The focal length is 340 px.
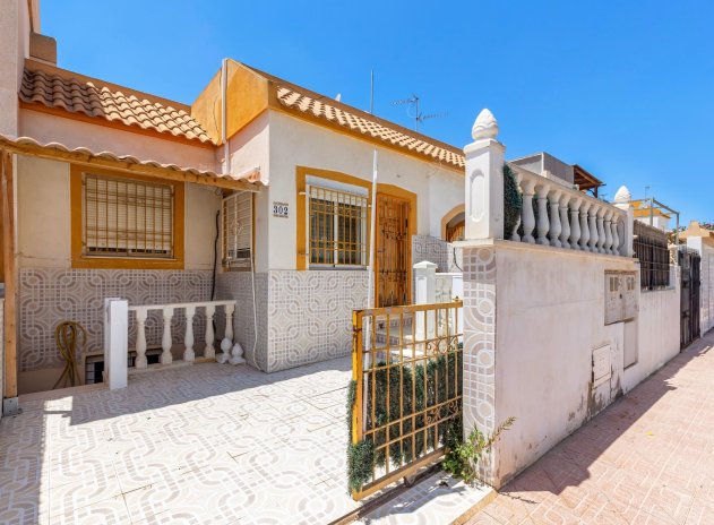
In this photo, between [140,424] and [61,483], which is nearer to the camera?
[61,483]

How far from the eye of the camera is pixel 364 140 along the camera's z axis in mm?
6723

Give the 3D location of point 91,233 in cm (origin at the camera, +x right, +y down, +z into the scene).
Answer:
(-453, -49, 582)

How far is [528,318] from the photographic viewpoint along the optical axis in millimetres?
2912

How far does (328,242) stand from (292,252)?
0.86 meters

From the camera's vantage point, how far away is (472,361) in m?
2.72

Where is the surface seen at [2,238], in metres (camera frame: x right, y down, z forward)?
(-3.84, -0.26, 3.70)

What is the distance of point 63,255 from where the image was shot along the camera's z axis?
5539 millimetres

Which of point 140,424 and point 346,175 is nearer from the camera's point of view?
point 140,424

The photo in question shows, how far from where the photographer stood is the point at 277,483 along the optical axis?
254cm

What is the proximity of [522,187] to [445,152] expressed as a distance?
6565mm

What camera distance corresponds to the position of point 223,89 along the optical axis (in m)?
6.64

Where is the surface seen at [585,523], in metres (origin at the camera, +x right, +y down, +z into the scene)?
(1.52, 1.73, 2.27)

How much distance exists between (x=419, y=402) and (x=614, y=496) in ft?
5.23

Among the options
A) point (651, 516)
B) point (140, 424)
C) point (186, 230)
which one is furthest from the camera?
point (186, 230)

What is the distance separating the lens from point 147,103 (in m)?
7.12

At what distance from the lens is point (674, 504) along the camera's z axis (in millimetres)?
2508

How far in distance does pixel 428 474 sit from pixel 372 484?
600 millimetres

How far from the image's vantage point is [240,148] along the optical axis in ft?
20.7

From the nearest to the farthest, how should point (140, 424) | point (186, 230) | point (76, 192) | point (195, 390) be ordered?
1. point (140, 424)
2. point (195, 390)
3. point (76, 192)
4. point (186, 230)

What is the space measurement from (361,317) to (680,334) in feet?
29.4

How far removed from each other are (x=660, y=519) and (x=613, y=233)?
364cm

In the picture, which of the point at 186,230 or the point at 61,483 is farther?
the point at 186,230
